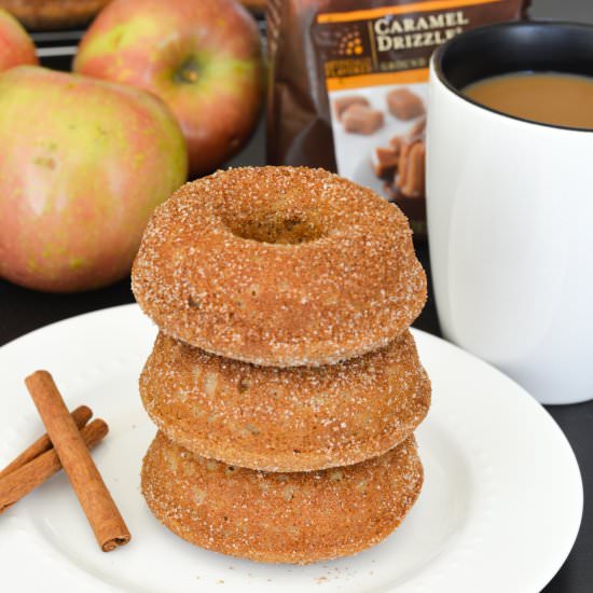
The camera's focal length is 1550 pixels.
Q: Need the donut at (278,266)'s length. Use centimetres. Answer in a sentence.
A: I make the donut at (278,266) about 7.7 cm.
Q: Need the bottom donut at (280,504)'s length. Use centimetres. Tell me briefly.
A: Estimated 7.4 cm.
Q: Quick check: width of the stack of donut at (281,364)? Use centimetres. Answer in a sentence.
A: It measures about 7.4 cm.
